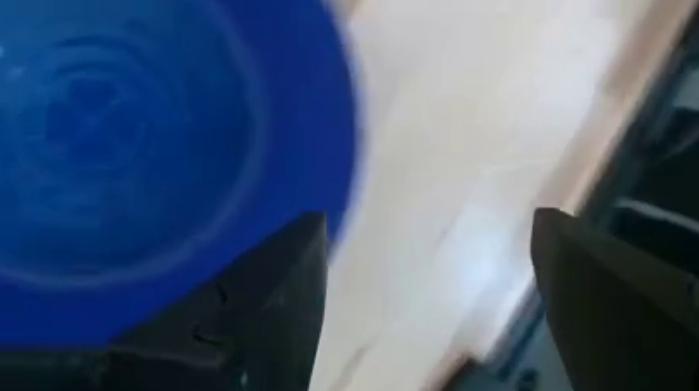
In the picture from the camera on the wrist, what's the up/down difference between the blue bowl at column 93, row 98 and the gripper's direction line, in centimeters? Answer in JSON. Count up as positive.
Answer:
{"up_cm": 1.4}
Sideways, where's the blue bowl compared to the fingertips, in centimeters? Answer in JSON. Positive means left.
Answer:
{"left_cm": 9.2}
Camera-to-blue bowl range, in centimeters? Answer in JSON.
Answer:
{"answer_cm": 15.4}
